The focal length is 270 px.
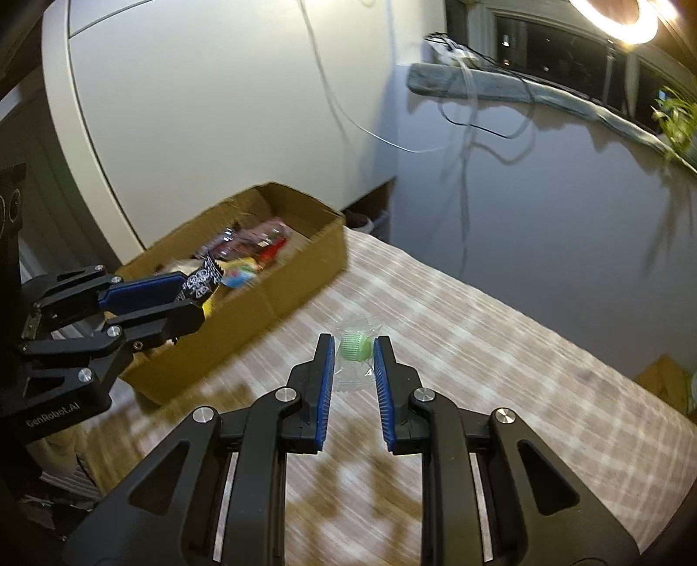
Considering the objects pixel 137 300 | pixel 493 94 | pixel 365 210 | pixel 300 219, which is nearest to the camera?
pixel 137 300

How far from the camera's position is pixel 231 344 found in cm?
22.4

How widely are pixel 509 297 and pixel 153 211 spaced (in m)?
0.83

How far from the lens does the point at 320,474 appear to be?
0.16 meters

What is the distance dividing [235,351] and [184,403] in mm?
74

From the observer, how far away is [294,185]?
1.584 ft

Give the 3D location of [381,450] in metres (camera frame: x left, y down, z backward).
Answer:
(-0.023, 0.121, -0.167)

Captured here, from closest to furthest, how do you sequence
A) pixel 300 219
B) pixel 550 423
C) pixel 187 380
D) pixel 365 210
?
pixel 550 423 → pixel 187 380 → pixel 300 219 → pixel 365 210

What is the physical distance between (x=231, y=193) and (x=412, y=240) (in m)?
0.58

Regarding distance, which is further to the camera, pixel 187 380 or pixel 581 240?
pixel 581 240

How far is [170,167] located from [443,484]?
0.42 meters

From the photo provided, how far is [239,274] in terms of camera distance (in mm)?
252

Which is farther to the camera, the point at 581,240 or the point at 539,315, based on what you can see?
the point at 539,315

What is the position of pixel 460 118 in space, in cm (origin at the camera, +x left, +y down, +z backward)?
(-24.8, -36.3, -48.0)

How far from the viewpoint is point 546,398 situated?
166mm

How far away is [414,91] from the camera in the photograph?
1.624 feet

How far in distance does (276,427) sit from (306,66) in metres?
0.51

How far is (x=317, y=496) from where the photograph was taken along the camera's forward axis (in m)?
0.14

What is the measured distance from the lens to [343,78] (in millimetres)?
419

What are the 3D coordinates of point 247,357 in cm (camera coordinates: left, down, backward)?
(9.2, 6.9, -23.0)

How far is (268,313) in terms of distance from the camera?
0.785 feet

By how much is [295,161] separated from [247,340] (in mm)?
354
